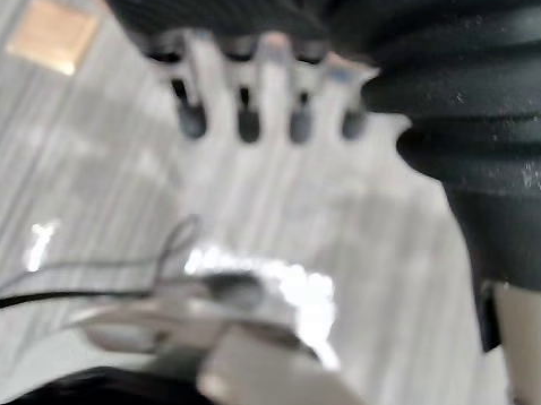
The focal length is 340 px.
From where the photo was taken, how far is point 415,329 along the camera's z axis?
0.65 meters

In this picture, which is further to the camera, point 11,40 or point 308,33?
point 11,40

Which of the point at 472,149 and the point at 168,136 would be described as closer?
the point at 472,149

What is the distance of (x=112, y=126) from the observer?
63.5cm

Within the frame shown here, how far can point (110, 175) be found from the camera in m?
0.62

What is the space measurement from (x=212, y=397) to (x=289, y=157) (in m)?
0.55

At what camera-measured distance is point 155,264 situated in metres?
0.60

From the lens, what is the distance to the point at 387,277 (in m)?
0.65

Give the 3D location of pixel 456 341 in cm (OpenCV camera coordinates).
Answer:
(35.2, 26.2, 65.8)

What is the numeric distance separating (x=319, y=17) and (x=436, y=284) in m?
0.70

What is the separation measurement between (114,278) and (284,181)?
350 mm

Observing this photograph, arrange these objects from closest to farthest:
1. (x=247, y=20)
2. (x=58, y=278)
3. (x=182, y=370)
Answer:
1. (x=247, y=20)
2. (x=182, y=370)
3. (x=58, y=278)

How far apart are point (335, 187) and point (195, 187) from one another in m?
0.27

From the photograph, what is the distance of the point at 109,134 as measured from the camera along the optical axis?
0.63 m

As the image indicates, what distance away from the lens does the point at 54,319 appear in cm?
55.5

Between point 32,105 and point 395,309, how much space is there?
774 mm

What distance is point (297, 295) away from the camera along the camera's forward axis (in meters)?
0.62

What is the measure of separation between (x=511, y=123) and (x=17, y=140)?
2.464ft

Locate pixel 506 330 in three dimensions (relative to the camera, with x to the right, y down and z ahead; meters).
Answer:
(0.058, 0.031, 0.085)

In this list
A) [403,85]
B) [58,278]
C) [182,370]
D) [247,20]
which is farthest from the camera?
[58,278]

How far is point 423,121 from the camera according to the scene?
0.232ft

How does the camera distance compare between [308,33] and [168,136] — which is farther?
[168,136]

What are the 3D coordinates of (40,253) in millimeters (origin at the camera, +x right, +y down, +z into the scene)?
(-403, 90, 587)
